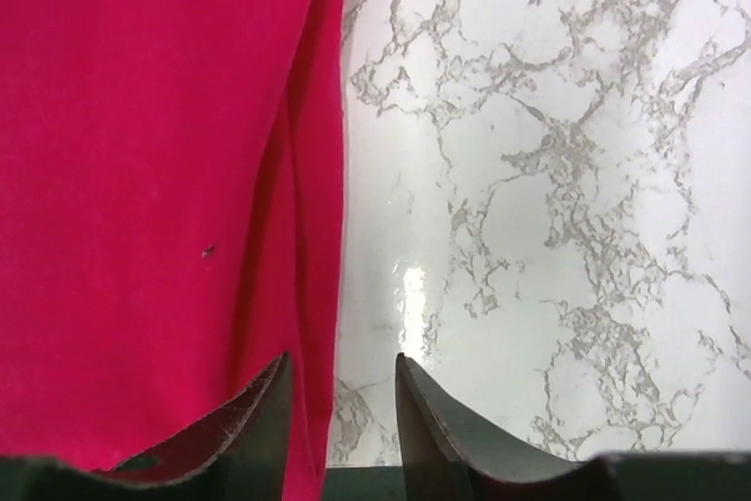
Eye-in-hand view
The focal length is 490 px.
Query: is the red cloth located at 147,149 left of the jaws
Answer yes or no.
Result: Yes
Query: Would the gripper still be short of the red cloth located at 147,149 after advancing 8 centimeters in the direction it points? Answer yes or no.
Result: No
